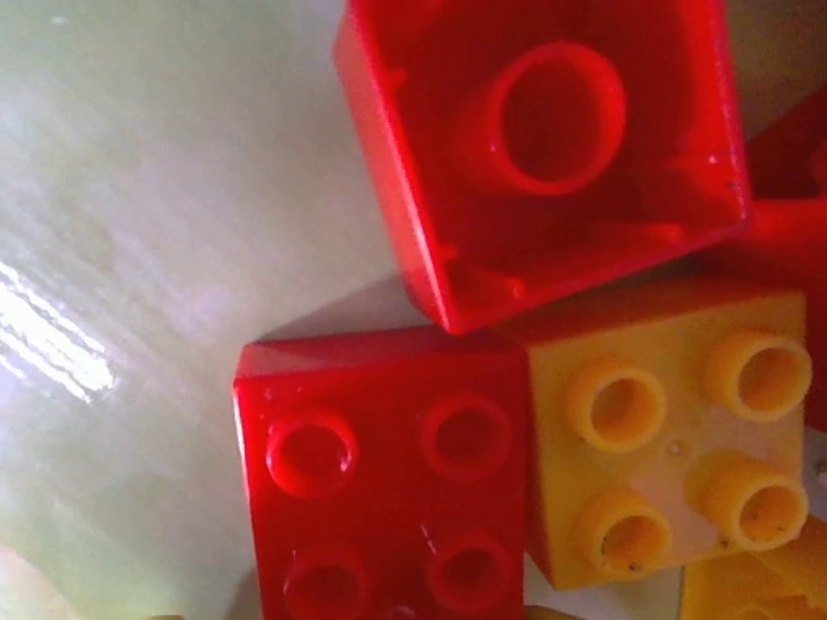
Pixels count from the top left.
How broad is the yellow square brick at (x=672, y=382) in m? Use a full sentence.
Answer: Side to side, the width of the yellow square brick at (x=672, y=382) is about 0.031 metres.
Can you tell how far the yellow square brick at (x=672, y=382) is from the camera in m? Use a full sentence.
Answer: The camera sees the yellow square brick at (x=672, y=382) at a depth of 0.070 metres.
